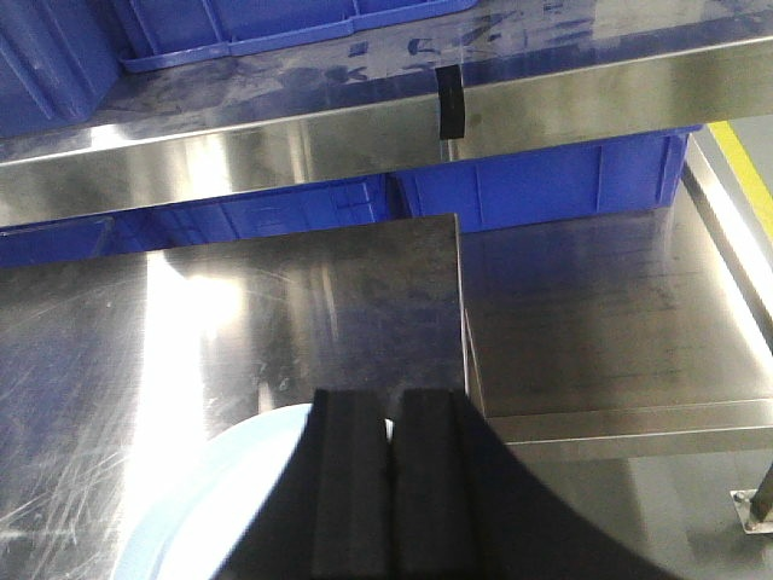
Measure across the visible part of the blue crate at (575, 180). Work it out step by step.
Actual size ≈ 45.7 cm
Opposite edges: (404, 205), (682, 166)
Size in pixels = √((682 − 404)² + (205 − 166)²) = 281 px
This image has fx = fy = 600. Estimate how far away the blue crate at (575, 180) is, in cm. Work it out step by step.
Depth = focal length × actual size ÷ size in pixels = 600 × 45.7 ÷ 281 = 97.6 cm
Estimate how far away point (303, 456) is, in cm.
9.4
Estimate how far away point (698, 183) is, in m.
1.059
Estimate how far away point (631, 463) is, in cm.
109.6
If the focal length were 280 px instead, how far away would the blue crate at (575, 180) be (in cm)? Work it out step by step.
Depth = focal length × actual size ÷ size in pixels = 280 × 45.7 ÷ 281 = 45.5 cm
